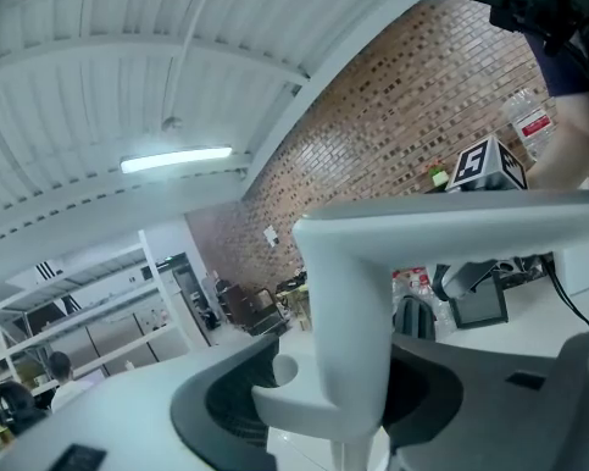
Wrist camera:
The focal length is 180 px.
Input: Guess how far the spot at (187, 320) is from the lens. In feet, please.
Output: 9.1 ft
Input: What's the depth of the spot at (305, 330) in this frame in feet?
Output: 8.5 ft
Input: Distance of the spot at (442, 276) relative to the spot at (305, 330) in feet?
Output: 9.2 ft
